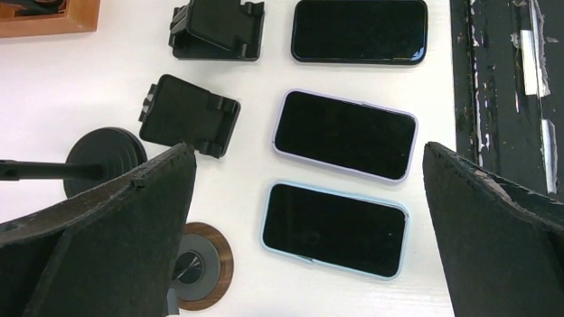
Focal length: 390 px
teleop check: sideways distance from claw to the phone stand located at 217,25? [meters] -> Left 0.098m.
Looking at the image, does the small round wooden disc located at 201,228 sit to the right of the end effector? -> No.
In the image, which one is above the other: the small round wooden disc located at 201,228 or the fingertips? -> The fingertips.
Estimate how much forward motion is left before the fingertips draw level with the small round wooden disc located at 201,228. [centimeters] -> Roughly 9.1cm.
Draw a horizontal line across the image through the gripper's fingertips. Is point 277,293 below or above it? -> Below.
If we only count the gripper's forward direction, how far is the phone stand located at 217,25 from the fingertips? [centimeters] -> Roughly 24.8cm.
